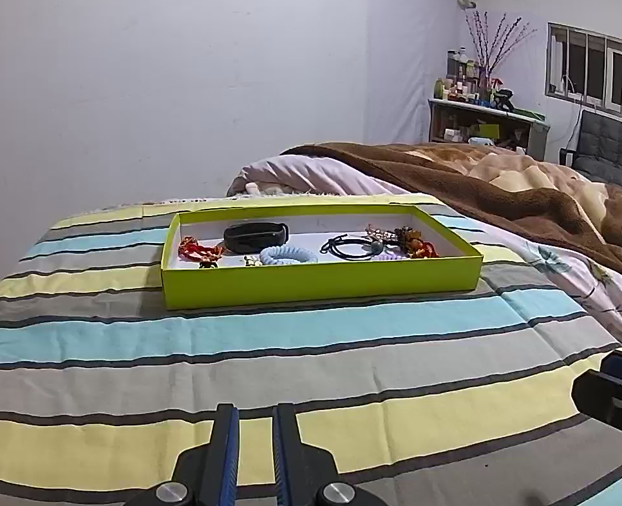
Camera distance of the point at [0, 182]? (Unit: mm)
970 mm.

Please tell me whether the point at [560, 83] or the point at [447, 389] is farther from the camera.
The point at [560, 83].

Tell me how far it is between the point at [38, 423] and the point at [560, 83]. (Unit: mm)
2999 mm.

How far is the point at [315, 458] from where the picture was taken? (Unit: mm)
88 mm.

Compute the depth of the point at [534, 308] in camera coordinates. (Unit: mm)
324 mm.

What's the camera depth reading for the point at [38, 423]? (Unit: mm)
171 mm.

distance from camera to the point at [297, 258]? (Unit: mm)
379 mm.

